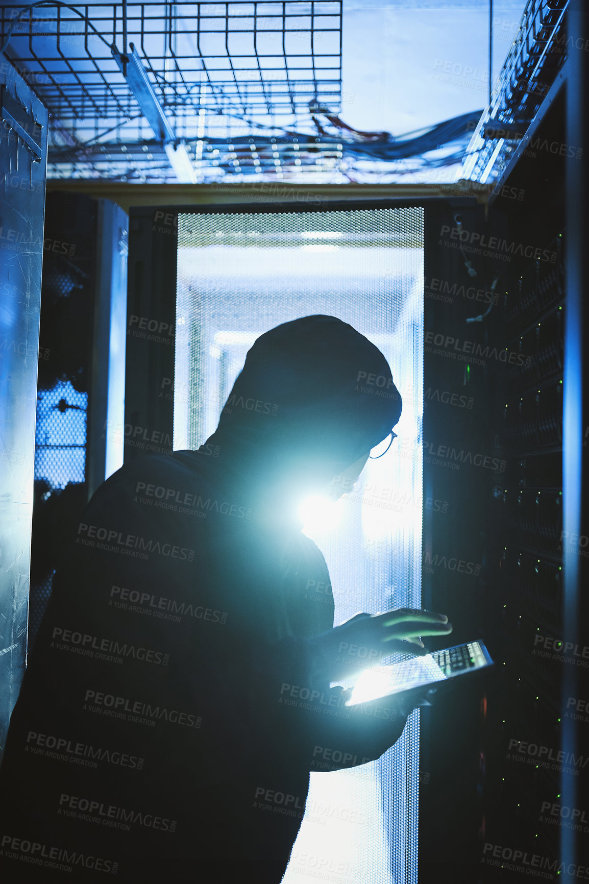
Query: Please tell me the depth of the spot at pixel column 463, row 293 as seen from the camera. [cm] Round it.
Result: 104
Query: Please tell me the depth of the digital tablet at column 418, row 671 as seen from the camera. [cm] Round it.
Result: 92
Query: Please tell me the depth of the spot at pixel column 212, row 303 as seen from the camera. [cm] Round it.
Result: 114
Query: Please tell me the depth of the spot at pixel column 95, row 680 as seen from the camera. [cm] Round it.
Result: 79
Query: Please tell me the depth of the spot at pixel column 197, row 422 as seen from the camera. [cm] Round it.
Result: 113
